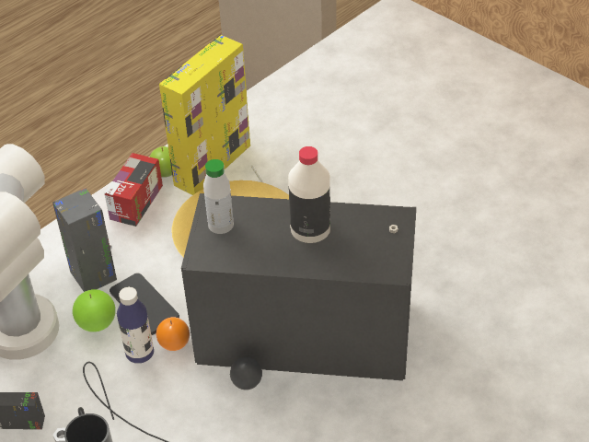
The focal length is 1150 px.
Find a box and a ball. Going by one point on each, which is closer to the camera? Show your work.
Box: at (206, 112), depth ~ 226.1 cm
Ball: at (246, 373), depth ~ 197.8 cm
Depths: 197.8 < 226.1
Closer: ball
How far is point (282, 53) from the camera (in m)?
3.65
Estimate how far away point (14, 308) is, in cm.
201.8
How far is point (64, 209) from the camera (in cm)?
207.0
